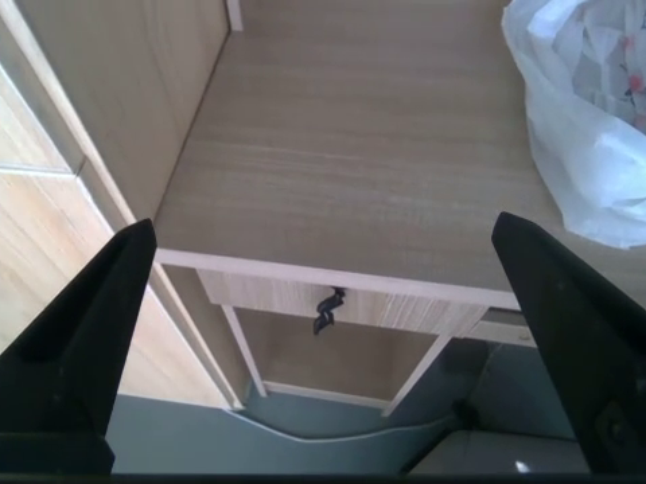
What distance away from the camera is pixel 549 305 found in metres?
0.11

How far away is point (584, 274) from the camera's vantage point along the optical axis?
10.2 centimetres

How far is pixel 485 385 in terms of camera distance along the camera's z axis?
3.336 ft

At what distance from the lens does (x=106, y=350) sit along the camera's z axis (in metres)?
0.09

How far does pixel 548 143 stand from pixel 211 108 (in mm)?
331

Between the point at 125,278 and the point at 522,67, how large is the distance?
451 millimetres

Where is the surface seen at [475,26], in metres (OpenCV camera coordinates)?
(0.188, -0.268, 0.572)

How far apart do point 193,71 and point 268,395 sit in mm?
750

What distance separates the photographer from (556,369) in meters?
0.10

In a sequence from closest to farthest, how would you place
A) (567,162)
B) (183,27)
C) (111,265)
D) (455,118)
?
1. (111,265)
2. (567,162)
3. (183,27)
4. (455,118)

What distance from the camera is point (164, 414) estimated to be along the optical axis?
950 mm

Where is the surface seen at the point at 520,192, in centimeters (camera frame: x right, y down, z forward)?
(18.0, -4.5, 42.7)

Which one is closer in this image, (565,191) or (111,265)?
(111,265)

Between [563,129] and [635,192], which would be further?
[563,129]

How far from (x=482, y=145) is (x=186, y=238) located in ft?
0.99

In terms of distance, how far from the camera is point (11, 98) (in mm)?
226

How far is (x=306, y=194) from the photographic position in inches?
16.34

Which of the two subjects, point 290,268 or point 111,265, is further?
point 290,268

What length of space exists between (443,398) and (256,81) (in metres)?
0.80

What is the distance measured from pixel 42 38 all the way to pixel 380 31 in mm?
430

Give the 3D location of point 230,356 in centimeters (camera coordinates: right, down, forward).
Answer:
(-16.0, 20.0, 74.5)

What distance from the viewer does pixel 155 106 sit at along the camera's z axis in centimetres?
37.0

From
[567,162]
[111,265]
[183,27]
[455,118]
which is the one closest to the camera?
[111,265]
